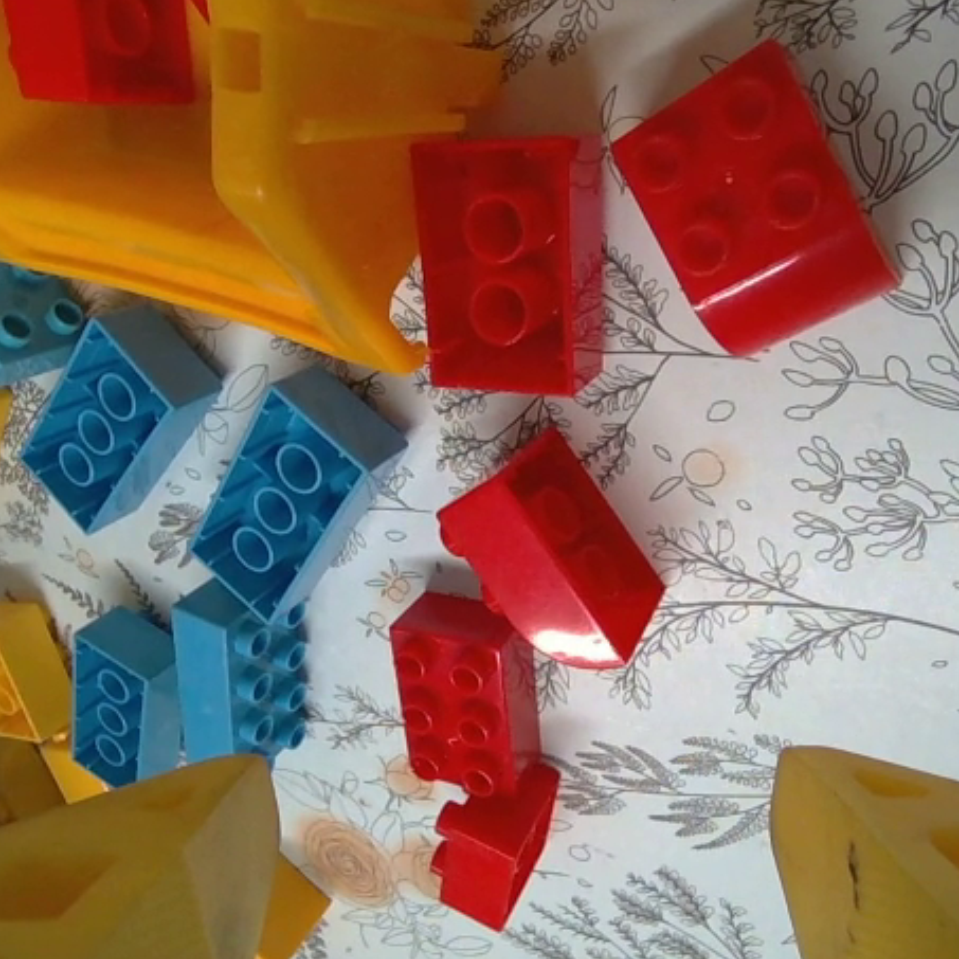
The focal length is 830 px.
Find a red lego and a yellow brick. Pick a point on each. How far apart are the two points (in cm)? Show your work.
Red lego: pixel (746, 197), depth ≈ 13.9 cm
Yellow brick: pixel (3, 648), depth ≈ 29.0 cm
Offset in the image plane ≈ 24.5 cm
Depth offset = 29.0 − 13.9 = 15.1 cm
Total distance = √(offset in the image plane² + depth offset²) = √(24.5² + 15.1²) = 28.8 cm
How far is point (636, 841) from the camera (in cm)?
23.0
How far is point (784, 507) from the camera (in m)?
0.176
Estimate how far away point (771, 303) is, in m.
0.146
